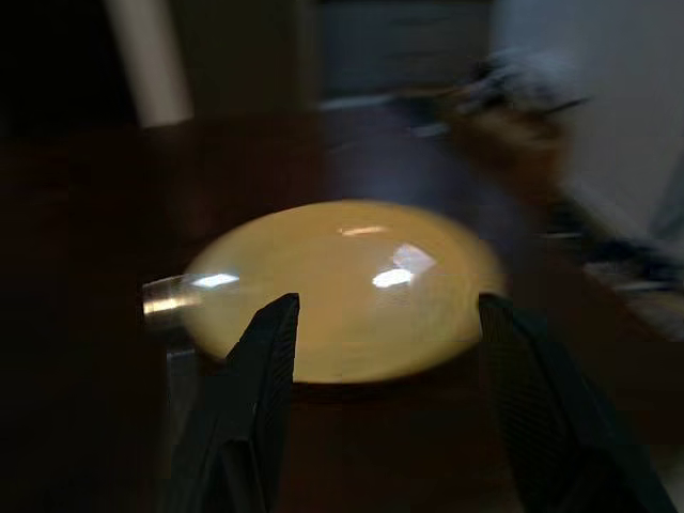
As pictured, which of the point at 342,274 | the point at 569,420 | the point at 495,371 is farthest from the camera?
the point at 342,274

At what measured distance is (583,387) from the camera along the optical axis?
0.242ft

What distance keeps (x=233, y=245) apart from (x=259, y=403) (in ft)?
0.853

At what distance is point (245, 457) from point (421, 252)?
26.0 centimetres

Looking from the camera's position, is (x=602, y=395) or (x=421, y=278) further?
(x=421, y=278)

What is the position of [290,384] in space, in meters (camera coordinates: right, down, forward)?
(-0.011, 0.029, 0.092)

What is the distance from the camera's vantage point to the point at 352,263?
0.320 meters

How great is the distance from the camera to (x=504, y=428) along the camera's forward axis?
0.090 m

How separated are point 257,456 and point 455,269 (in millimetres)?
242

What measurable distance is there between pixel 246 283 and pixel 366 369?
0.111m

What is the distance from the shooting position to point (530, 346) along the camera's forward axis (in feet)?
0.265

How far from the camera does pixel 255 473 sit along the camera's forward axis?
6.8 centimetres

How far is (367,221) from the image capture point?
1.170 feet

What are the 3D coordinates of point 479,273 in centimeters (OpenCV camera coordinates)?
(9.1, 1.6, 28.8)

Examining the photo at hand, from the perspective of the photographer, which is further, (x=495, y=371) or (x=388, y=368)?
(x=388, y=368)

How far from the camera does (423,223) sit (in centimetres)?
34.1

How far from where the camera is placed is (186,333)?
0.249 meters

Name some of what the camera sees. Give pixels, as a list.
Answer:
- plate [342, 290]
